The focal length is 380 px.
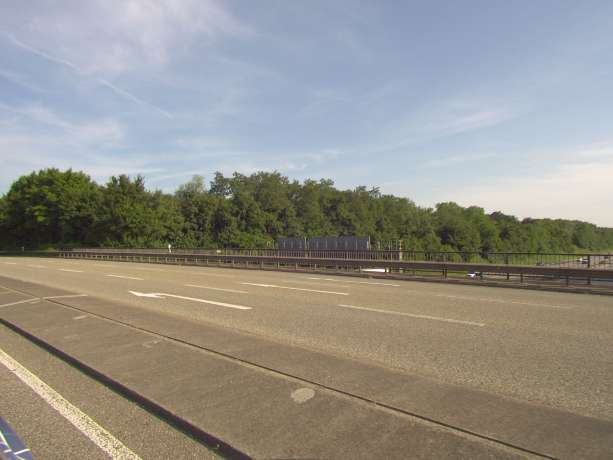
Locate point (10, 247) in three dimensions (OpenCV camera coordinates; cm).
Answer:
(-5314, 305, 6693)

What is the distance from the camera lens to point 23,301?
8.23 m

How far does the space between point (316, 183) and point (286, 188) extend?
5.28 metres

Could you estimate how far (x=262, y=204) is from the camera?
202 feet

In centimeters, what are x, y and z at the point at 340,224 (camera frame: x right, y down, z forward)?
(634, -103, 7221)

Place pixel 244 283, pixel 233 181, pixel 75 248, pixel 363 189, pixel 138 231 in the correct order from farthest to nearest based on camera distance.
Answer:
pixel 363 189, pixel 233 181, pixel 75 248, pixel 138 231, pixel 244 283

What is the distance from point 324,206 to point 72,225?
41.1 m

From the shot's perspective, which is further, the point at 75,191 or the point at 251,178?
the point at 251,178

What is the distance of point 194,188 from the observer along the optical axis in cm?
6394

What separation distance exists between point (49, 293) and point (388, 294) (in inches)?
351

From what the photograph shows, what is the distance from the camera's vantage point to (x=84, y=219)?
166 feet

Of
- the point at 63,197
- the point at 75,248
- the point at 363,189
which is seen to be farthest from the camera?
the point at 363,189

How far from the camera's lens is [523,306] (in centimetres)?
907

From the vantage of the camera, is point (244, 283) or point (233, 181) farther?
point (233, 181)

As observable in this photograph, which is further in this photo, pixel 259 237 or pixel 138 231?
pixel 259 237

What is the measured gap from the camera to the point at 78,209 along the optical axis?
5098cm

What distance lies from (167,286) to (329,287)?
5.26m

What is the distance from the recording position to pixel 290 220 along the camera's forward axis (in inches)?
2465

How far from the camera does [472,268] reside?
47.7 feet

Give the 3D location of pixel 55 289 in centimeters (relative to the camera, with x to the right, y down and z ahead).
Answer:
(-747, 173, 1112)

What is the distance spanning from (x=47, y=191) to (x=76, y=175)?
17.5 feet

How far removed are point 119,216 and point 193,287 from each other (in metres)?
35.4

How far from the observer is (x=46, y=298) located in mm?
8621
